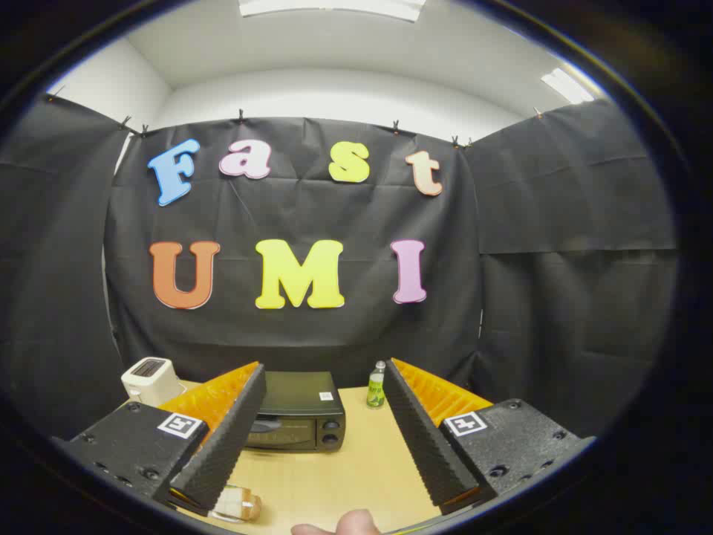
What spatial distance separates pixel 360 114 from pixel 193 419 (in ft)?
4.756

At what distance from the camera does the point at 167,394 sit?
468mm

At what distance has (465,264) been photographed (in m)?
1.080

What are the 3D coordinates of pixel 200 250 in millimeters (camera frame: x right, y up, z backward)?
(-599, 82, -806)

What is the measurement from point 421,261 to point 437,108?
4.049 feet

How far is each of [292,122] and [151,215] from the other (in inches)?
32.56

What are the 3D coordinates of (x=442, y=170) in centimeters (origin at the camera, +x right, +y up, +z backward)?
(46.1, 57.8, -112.7)

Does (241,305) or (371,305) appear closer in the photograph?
(241,305)

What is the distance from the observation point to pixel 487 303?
1.039 meters

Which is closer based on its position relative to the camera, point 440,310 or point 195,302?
point 195,302

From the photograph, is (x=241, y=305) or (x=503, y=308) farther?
(x=503, y=308)

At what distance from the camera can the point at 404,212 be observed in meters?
1.056

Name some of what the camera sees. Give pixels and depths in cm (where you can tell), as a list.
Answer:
- food [238,504]
- wooden table [356,468]
- white toaster [151,380]: 41.8 cm
- black toaster oven [298,413]: 40.7 cm
- small green bottle [376,385]: 66.3 cm

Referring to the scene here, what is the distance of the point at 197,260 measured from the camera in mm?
799

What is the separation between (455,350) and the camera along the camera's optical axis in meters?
1.054

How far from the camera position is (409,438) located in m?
0.085

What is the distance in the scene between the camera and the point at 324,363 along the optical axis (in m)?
0.905

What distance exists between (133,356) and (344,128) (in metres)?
1.599
